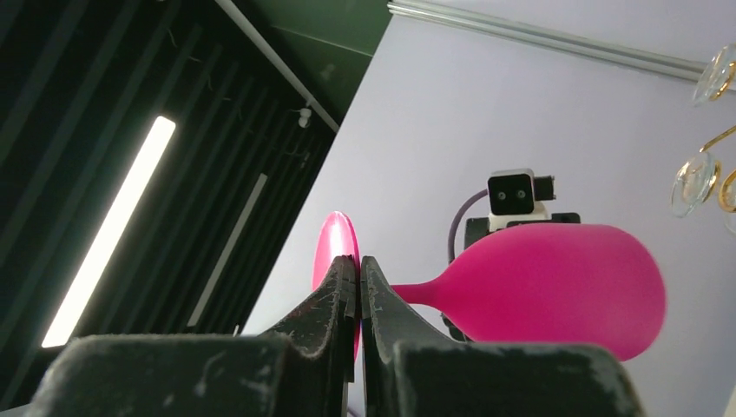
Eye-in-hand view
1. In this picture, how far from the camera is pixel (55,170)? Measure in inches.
57.4
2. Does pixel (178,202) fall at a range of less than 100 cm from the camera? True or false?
false
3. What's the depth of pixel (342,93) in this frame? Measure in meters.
2.283
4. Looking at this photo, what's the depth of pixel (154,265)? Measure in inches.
78.9
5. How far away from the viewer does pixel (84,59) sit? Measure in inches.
55.2
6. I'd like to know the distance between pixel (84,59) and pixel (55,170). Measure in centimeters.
44.5
